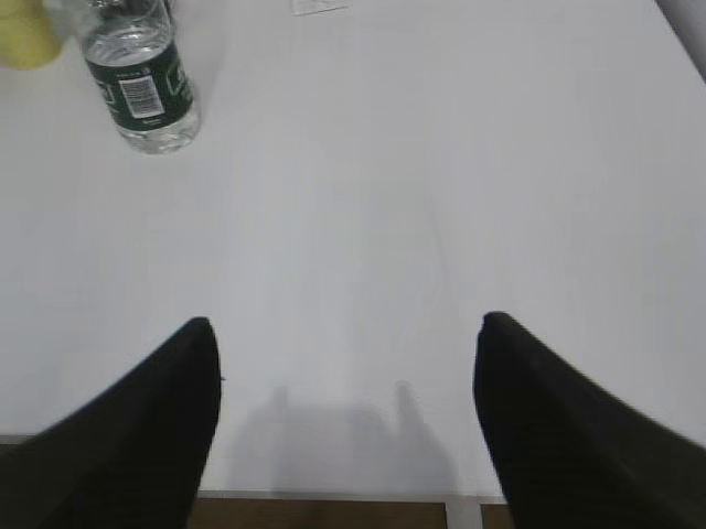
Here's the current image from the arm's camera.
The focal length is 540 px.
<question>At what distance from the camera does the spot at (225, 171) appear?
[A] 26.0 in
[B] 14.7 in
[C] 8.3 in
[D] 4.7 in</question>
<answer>[B]</answer>
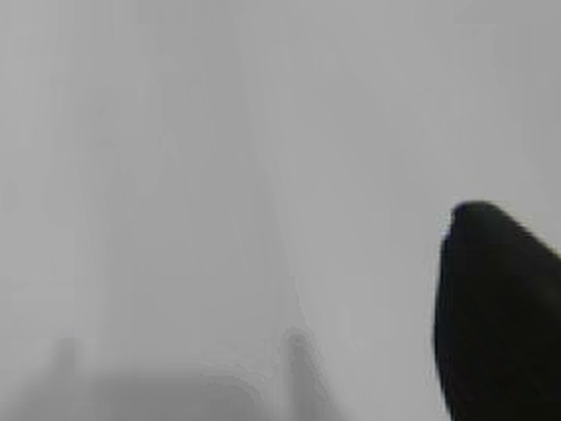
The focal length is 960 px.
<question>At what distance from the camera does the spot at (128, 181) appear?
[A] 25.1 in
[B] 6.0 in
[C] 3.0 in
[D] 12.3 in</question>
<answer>[D]</answer>
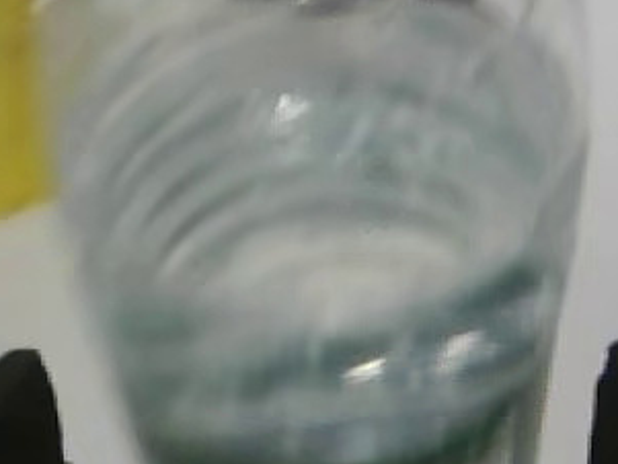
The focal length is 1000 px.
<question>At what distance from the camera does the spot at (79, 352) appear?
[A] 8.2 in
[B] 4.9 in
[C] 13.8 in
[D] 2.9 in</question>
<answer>[A]</answer>
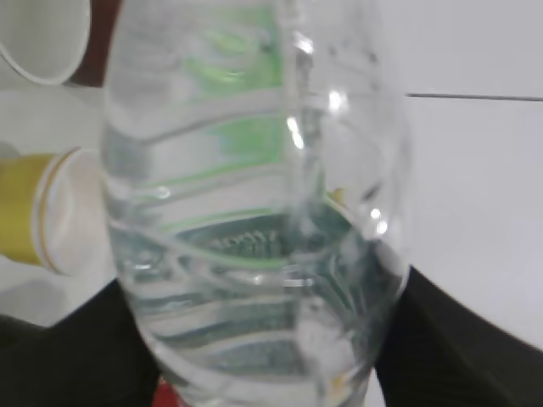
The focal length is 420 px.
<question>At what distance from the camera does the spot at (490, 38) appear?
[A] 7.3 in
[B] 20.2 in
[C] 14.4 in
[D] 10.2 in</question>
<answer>[B]</answer>
